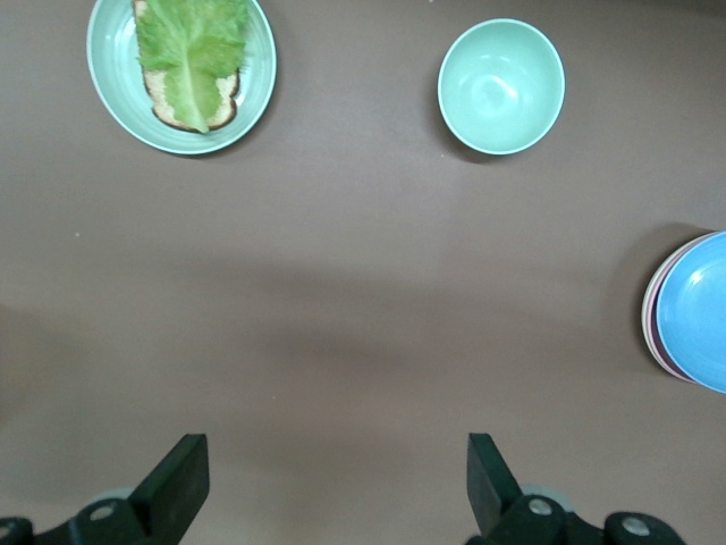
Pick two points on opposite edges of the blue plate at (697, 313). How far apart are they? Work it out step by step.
Real size ≈ 15.9 cm
Opposite edges: (690, 250), (690, 377)
Size in pixels = 377 − 250 = 127 px
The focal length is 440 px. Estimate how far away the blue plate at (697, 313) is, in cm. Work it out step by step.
Depth = focal length × real size ÷ size in pixels = 440 × 15.9 ÷ 127 = 55.1 cm
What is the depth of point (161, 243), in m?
0.53
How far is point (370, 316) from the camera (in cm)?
55.2
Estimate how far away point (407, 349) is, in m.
0.56
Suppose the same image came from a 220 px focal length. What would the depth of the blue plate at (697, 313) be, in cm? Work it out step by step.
Depth = focal length × real size ÷ size in pixels = 220 × 15.9 ÷ 127 = 27.5 cm
